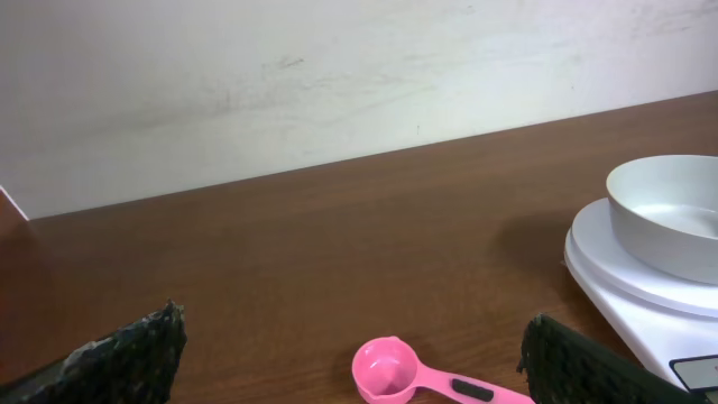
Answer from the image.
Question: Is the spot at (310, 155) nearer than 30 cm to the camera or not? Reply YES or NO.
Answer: NO

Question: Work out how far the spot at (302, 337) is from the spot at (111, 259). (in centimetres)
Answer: 32.0 cm

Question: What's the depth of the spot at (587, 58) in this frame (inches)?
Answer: 23.0 in

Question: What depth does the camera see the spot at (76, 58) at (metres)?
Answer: 0.517 m

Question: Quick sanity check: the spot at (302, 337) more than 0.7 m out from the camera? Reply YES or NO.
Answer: NO

